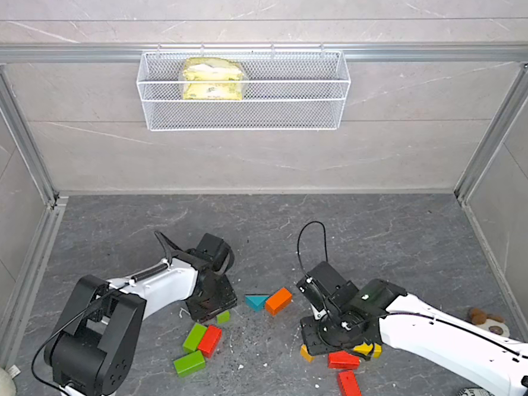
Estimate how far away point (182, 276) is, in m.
0.680
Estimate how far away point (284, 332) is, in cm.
96.4
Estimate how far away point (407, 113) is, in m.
1.071
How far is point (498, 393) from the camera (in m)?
0.480
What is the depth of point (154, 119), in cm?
98.2
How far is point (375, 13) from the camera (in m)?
0.885
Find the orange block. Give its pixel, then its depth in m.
(280, 300), 0.981 m
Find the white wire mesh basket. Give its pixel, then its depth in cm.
(285, 89), 91.6 cm
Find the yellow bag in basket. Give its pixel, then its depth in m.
(205, 79), 0.892 m
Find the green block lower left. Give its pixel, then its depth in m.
(185, 366), 0.888 m
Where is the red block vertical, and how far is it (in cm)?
(350, 390), 86.3 cm
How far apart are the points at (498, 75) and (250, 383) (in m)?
0.888
